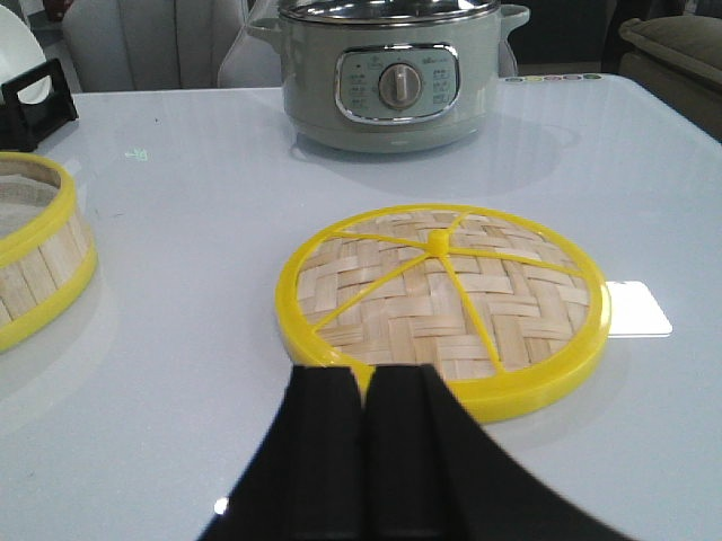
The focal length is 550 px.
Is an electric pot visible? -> Yes
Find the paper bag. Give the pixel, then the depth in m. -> I don't see any paper bag in this image.
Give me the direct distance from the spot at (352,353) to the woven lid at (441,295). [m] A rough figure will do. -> The direct distance between the spot at (352,353) and the woven lid at (441,295) works out to 0.07 metres.
